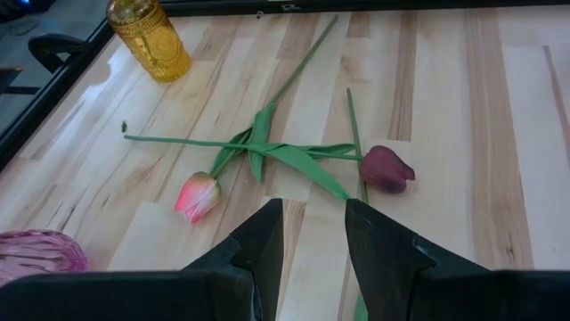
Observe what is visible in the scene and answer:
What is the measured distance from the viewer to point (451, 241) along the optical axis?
23.0cm

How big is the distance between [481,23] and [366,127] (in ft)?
0.681

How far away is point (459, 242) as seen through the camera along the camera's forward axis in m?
0.228

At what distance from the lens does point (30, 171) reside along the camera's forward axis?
0.362m

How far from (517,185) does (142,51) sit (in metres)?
0.432

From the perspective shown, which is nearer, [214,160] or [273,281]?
[273,281]

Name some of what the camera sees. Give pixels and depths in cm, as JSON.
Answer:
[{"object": "dark red tulip", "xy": [386, 168], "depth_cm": 24.3}, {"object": "pink tulip", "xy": [198, 196], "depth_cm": 26.3}]

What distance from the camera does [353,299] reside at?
22.2 cm

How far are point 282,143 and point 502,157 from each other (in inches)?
8.13

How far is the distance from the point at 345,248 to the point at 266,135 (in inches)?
5.61

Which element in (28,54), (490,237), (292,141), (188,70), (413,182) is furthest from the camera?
(28,54)

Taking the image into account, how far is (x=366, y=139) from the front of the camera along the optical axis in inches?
11.57

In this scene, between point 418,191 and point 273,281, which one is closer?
point 273,281

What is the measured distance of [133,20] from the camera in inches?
13.30

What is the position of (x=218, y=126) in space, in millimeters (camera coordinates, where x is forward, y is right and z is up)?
(341, -82, 44)

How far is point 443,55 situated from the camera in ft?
1.087

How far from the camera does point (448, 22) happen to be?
1.175 feet

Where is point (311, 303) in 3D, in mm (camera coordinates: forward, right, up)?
(226, 18, -110)
